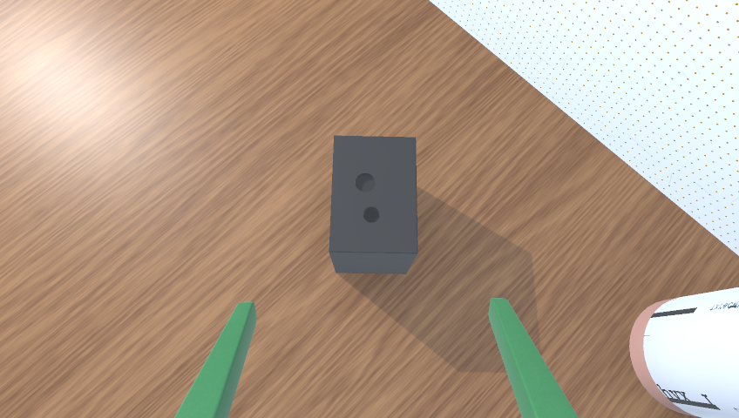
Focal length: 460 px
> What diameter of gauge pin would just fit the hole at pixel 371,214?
Roughly 0.009 meters.
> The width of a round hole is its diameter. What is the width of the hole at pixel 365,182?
Roughly 0.011 meters.
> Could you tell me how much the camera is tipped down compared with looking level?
Roughly 73 deg.
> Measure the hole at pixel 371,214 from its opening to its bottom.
Roughly 0.005 meters.
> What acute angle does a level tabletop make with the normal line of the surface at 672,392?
Roughly 0 deg.
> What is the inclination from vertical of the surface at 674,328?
Roughly 0 deg.
